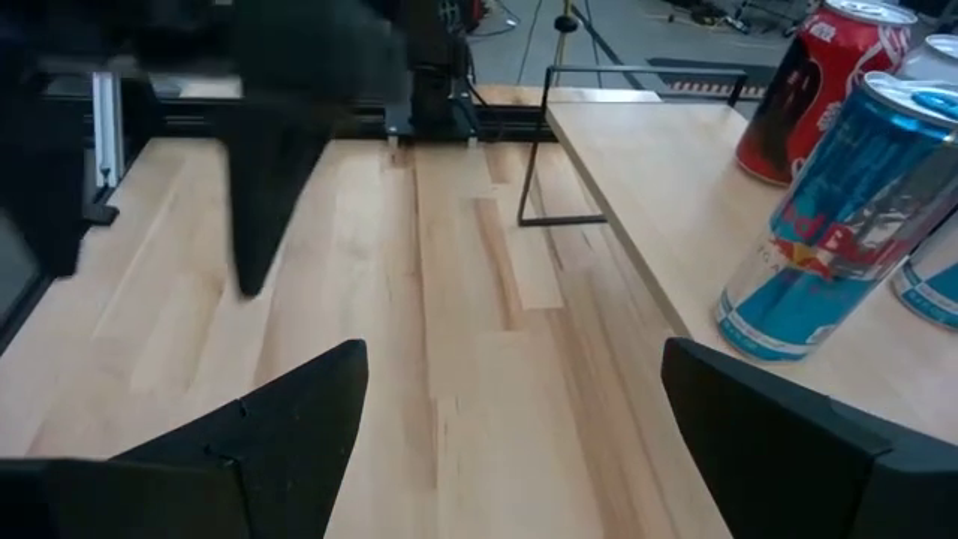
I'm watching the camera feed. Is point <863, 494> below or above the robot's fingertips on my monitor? In the 2D image, point <863, 494> is below the robot's fingertips.
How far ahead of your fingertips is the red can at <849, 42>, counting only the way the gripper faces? About 0.244 m along the axis.
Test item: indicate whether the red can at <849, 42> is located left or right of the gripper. Right for the red can at <849, 42>.
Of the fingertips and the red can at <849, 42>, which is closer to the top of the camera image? The red can at <849, 42> is closer to the top edge than the fingertips.
